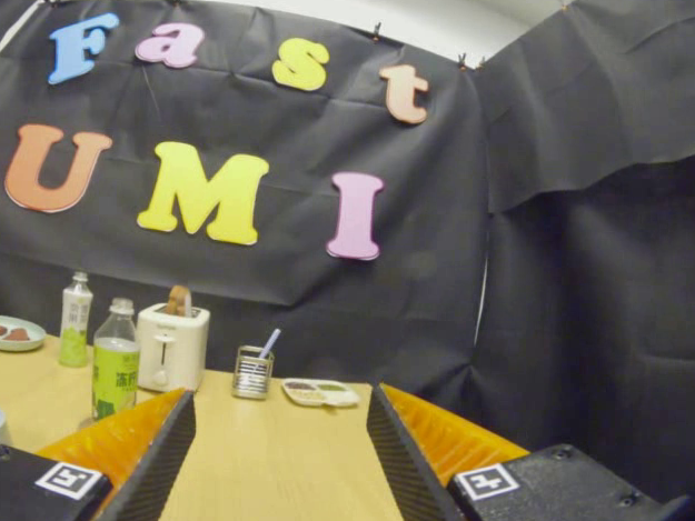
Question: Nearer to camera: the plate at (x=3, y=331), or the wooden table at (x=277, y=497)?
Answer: The wooden table, it seems.

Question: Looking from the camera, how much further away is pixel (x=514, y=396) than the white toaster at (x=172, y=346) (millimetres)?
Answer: Looks like 252 mm.

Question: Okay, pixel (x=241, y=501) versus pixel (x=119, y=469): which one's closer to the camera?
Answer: Pixel (x=119, y=469), by the look of it.

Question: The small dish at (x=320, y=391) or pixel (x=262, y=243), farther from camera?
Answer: Pixel (x=262, y=243) is further away.

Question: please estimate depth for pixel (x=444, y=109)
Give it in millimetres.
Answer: Maybe 1074 mm.

